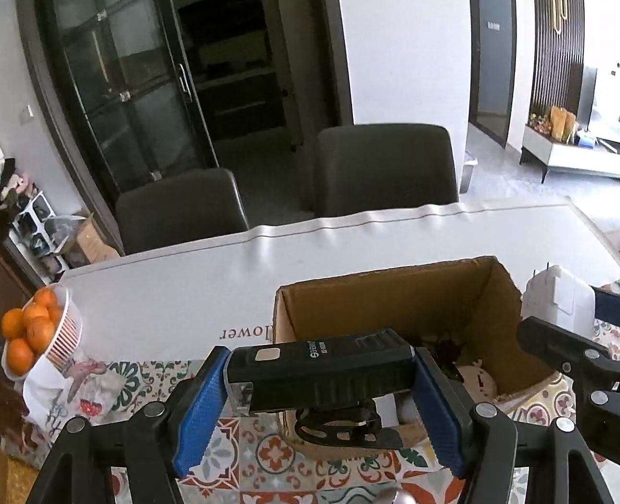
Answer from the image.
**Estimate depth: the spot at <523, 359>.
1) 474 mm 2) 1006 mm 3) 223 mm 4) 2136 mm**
3)

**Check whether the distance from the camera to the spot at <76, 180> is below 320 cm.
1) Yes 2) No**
1)

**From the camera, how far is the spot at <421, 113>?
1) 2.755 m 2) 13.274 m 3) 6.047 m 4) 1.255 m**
4)

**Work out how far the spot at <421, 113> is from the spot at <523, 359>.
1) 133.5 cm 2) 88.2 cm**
1)

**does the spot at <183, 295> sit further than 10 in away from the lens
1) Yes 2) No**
1)

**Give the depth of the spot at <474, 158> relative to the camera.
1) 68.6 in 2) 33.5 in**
1)

